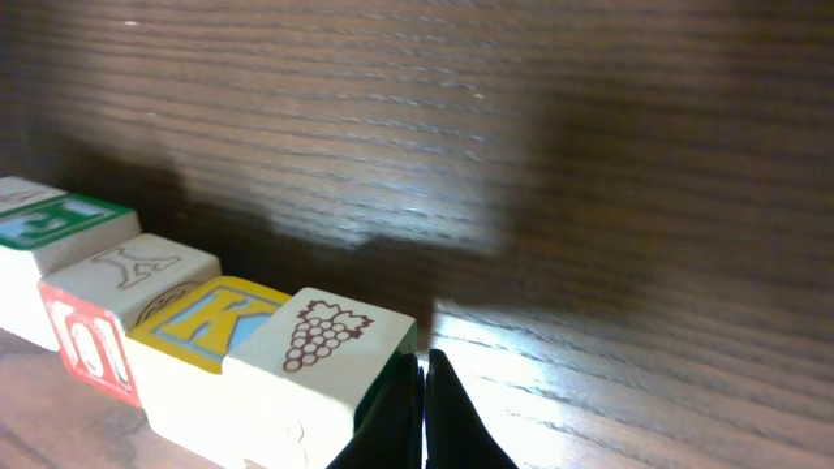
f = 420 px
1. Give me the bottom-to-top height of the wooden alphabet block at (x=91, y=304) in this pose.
The wooden alphabet block at (x=91, y=304) stands 4 cm high.
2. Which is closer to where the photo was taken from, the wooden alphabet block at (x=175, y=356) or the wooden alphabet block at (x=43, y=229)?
Comparing how far the wooden alphabet block at (x=175, y=356) and the wooden alphabet block at (x=43, y=229) are from the camera, the nearer is the wooden alphabet block at (x=175, y=356).
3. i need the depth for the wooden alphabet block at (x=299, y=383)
The camera's distance to the wooden alphabet block at (x=299, y=383) comes out to 8 cm.
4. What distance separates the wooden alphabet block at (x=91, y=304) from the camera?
Looking through the camera, the wooden alphabet block at (x=91, y=304) is about 10 cm away.
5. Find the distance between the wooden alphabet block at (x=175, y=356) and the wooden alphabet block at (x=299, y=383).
In the real scene, the wooden alphabet block at (x=175, y=356) and the wooden alphabet block at (x=299, y=383) are separated by 3 cm, point to point.
